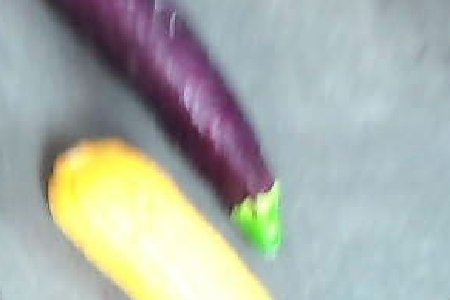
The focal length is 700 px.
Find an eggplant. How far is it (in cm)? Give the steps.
Pixel: (155, 57)
Edges: (140, 98), (203, 45)
Span in the image = sqrt((203 - 140)^2 + (98 - 45)^2) = 82 px
True span: about 3.4 cm
Distance from the camera = focal length * true span / span in the image = 700 * 3.4 / 82 = 29.0 cm
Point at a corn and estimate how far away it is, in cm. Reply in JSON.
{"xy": [170, 263], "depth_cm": 26.2}
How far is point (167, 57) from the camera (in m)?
0.284
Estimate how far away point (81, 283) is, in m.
0.284
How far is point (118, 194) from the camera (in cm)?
25.7
